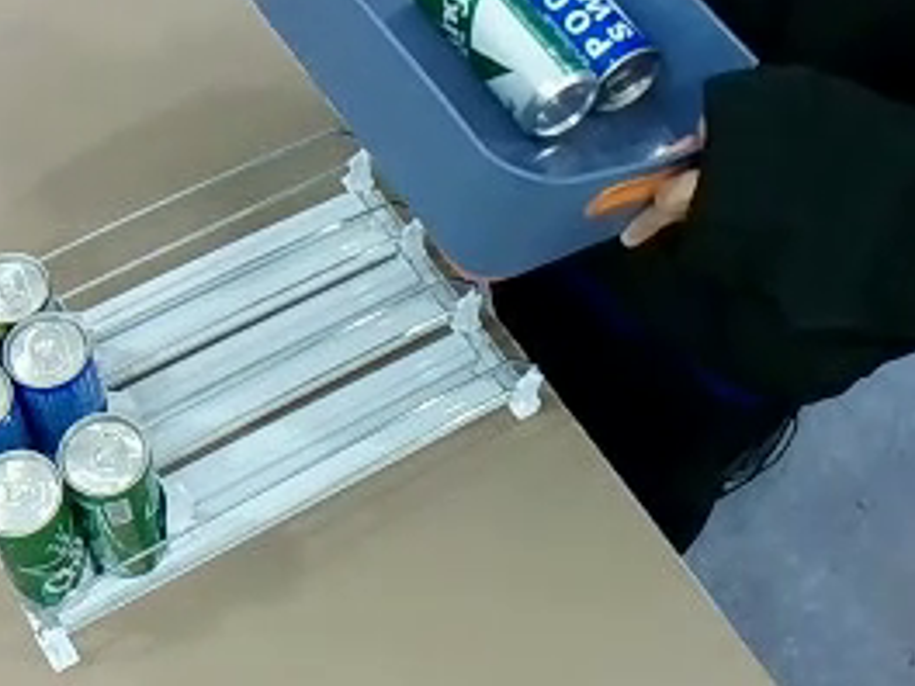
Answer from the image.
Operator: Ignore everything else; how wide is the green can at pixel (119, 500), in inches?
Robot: 1.9
